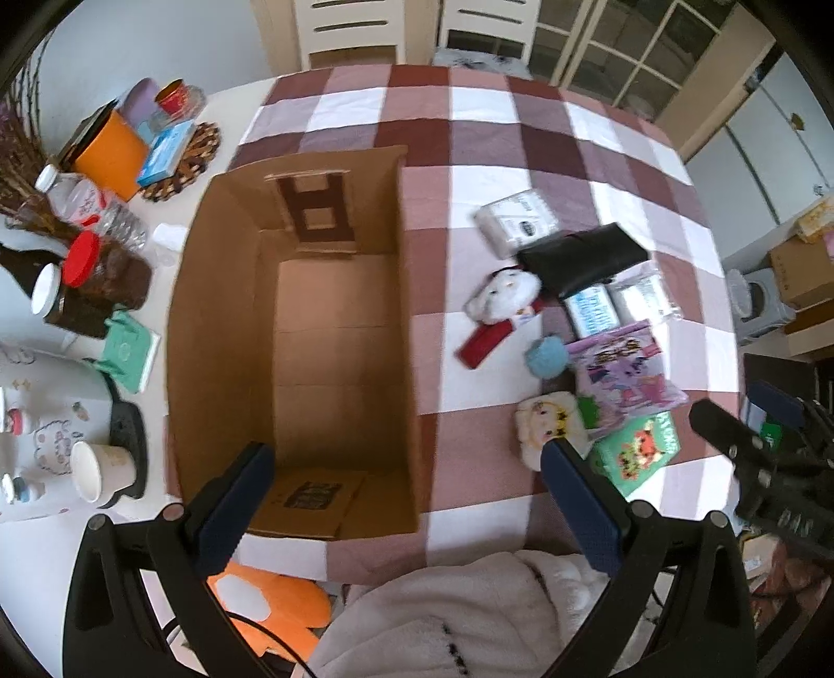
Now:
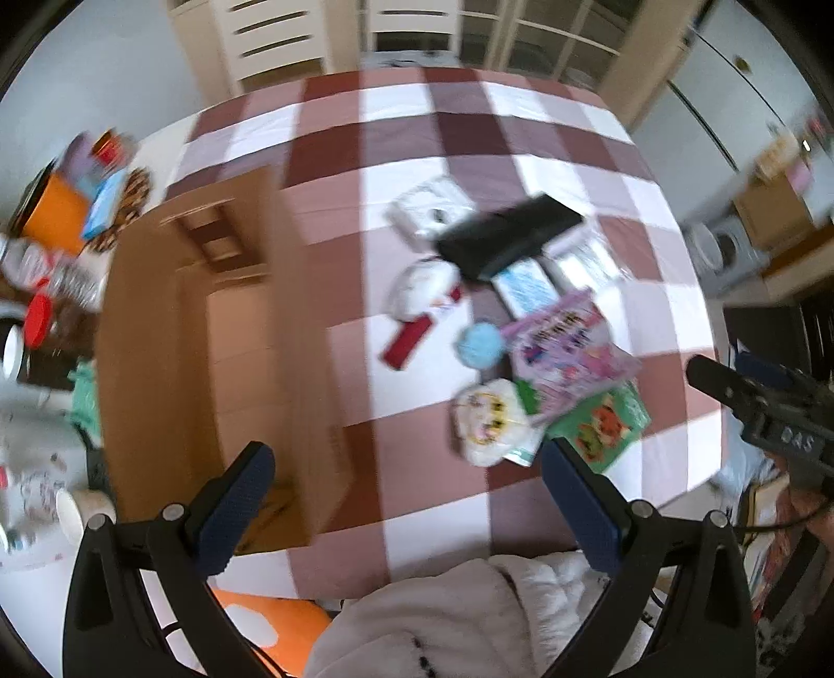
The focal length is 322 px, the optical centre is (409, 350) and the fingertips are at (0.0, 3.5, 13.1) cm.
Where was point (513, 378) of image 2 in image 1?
[576, 393]
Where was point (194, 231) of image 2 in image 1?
[297, 195]
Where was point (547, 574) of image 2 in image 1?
[573, 572]
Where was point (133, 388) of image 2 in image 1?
[203, 347]
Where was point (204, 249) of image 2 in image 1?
[299, 215]
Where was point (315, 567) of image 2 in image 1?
[351, 552]
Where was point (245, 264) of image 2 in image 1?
[334, 239]
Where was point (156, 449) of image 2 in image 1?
[216, 416]
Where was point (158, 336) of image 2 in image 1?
[233, 297]
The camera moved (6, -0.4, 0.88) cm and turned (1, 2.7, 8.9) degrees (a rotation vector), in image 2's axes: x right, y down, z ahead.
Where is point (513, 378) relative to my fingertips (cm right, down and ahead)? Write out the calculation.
Match in image 1: (576, 393)
Lens distortion: too large to triangulate
Depth ≈ 31.5 cm
Right of the camera ≈ 10.6 cm
Down from the camera ≈ 2.9 cm
Offset = (right, down, depth) − fingertips = (10.6, 2.9, 31.5) − (0.0, 3.5, 13.1) = (10.6, -0.6, 18.4) cm
Between the fingers? no
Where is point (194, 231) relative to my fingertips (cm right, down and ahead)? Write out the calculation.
Match in image 1: (297, 195)
Lens distortion: too large to triangulate
Depth ≈ 20.7 cm
Right of the camera ≈ -17.6 cm
Down from the camera ≈ -9.7 cm
Offset = (right, down, depth) − fingertips = (-17.6, -9.7, 20.7) − (0.0, 3.5, 13.1) = (-17.6, -13.2, 7.6) cm
Between the fingers? no
